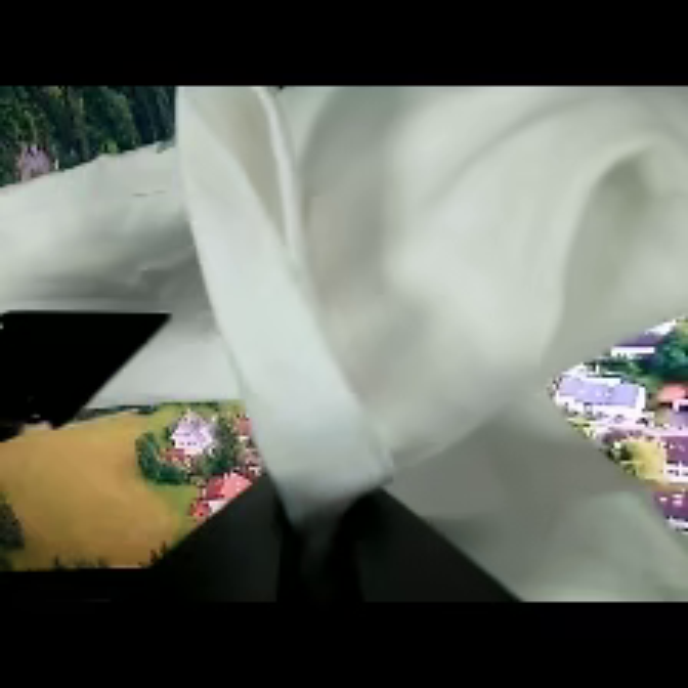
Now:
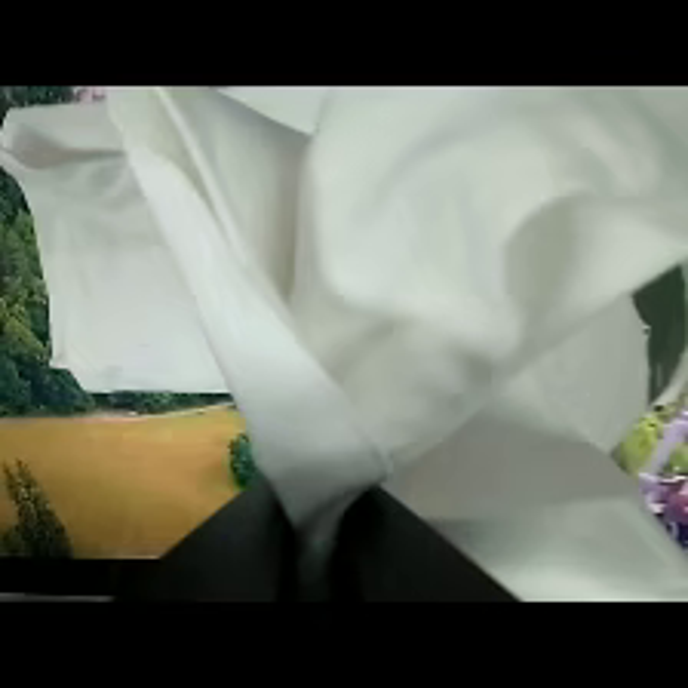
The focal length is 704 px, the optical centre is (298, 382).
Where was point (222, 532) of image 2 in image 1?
on the gripper
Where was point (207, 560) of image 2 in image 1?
on the gripper
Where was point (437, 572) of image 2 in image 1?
on the gripper
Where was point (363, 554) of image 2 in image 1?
on the gripper
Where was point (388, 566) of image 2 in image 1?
on the gripper
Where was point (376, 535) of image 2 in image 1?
on the gripper
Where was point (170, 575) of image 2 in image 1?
on the gripper
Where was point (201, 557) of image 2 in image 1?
on the gripper
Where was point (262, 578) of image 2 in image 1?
on the gripper
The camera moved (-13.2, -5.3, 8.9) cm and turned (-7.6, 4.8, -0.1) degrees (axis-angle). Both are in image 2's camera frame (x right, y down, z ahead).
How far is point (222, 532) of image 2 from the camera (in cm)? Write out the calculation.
In image 1: it moves with the camera, so can't triangulate
Depth by eye ≈ 12.2 cm
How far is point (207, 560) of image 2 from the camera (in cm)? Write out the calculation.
In image 1: it moves with the camera, so can't triangulate
Depth by eye ≈ 11.1 cm
